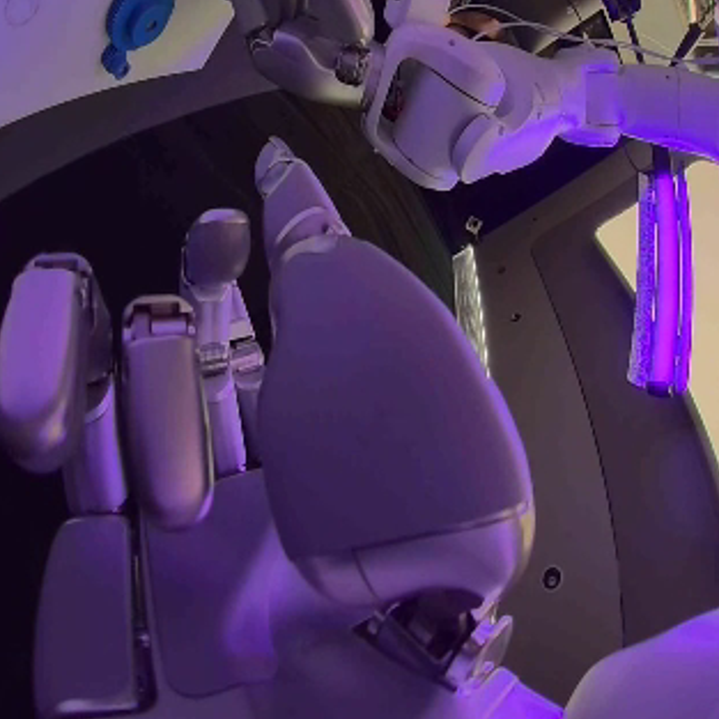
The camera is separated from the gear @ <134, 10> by 117 mm.
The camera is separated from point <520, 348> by 1801 mm.
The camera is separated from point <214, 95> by 375 mm.
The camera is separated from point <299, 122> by 1220 mm.
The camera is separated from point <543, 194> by 2589 mm.
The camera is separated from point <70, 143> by 183 mm.
